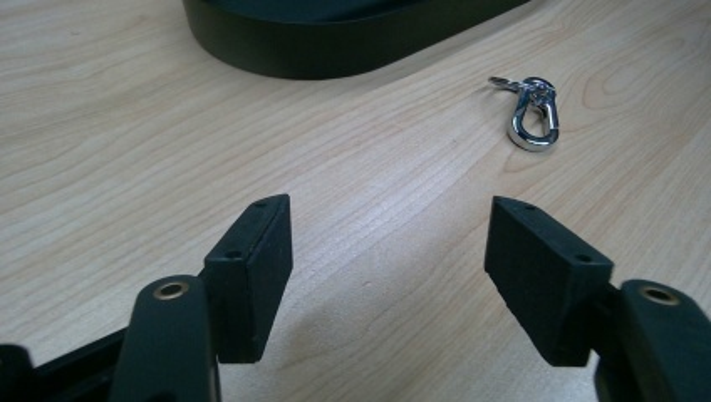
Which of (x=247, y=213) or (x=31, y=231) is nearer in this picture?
(x=247, y=213)

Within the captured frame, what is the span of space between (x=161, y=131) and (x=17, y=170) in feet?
0.186

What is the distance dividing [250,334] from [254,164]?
100mm

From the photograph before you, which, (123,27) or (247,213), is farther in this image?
(123,27)

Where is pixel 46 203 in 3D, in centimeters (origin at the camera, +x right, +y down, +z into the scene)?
(-12.1, 0.1, 14.1)

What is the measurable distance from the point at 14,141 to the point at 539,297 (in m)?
0.211

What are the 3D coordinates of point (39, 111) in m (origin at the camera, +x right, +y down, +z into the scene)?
(-0.149, -0.043, 0.171)

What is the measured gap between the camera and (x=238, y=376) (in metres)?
0.109

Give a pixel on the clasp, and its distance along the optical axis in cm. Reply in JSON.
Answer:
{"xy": [532, 114], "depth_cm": 18.8}

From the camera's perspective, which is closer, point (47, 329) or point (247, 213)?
point (247, 213)

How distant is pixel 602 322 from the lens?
6.5 cm

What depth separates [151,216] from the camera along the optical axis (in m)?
0.140

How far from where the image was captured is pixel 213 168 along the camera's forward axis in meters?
0.156

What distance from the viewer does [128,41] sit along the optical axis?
8.23 inches

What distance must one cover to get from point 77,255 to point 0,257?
0.083ft

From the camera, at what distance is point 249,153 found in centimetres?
16.2

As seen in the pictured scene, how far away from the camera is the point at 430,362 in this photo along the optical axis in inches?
4.48

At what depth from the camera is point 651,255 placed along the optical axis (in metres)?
0.141
